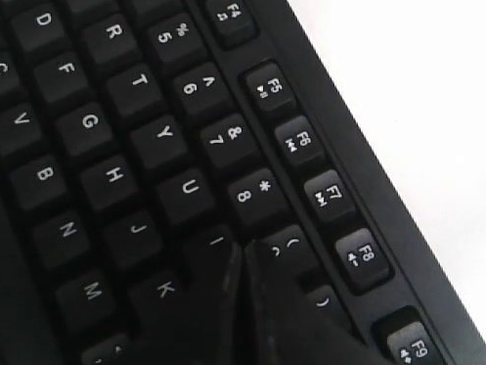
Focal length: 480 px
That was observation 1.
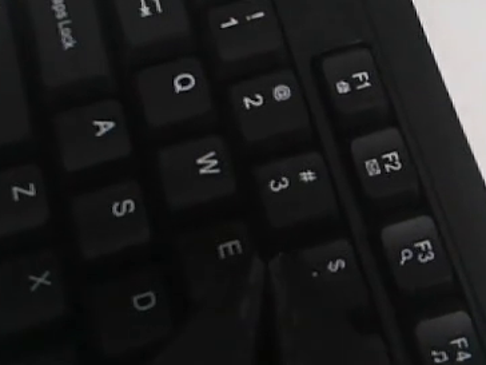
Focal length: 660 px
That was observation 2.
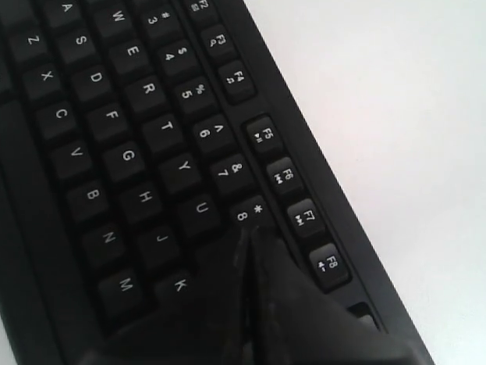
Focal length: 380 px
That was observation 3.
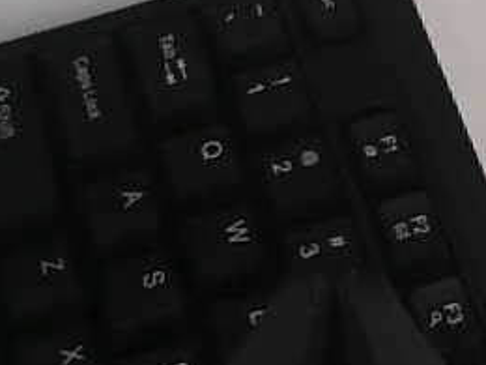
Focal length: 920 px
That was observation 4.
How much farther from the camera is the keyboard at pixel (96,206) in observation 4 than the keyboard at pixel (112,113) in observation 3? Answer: 3.6 cm
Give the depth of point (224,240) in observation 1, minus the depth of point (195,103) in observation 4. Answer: -6.3 cm
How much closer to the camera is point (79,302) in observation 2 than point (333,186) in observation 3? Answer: 2.5 cm
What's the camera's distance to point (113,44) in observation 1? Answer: 15.4 cm
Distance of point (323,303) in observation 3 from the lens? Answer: 7.4 cm
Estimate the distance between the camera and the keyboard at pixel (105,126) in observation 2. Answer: 14.2 cm
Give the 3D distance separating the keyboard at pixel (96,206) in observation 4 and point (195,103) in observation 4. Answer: 3.1 cm
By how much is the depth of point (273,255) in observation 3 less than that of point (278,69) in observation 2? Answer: 4.8 cm
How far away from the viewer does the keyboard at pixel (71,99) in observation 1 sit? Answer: 15.2 cm
